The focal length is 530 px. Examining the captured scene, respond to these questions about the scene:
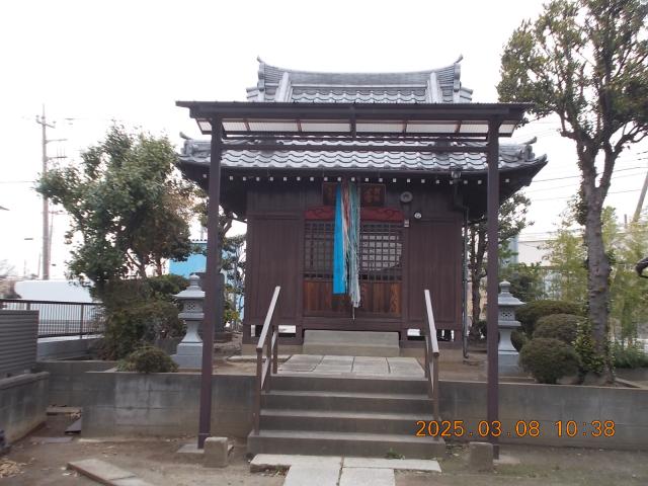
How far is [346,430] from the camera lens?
20.8ft

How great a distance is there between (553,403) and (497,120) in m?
3.62

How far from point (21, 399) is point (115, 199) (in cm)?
378

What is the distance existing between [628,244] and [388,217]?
6576 mm

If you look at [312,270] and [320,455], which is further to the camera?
[312,270]

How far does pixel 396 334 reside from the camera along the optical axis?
10.1 meters

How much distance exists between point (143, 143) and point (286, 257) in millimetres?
3754

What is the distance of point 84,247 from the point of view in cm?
1027

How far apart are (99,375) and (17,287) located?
2012 centimetres

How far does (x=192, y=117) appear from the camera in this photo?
659 cm

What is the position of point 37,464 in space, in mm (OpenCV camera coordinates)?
(-3401, 2631, 6359)

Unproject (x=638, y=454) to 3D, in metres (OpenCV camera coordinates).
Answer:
(3.86, 2.59, 6.56)

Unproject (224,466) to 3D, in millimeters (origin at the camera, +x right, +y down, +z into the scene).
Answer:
(-1093, 2448, 5863)

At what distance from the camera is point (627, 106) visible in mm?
7320

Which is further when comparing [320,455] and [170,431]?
[170,431]

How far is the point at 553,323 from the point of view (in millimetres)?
8641

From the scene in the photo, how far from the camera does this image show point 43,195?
10.7 meters

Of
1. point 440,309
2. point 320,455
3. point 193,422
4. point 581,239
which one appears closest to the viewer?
point 320,455

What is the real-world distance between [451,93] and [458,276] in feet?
15.1

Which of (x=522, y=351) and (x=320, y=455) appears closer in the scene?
(x=320, y=455)

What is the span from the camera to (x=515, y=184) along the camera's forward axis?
10.1m

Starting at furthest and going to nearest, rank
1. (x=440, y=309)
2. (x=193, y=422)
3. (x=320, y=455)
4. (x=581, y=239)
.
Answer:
(x=581, y=239) → (x=440, y=309) → (x=193, y=422) → (x=320, y=455)

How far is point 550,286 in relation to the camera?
16.1 metres
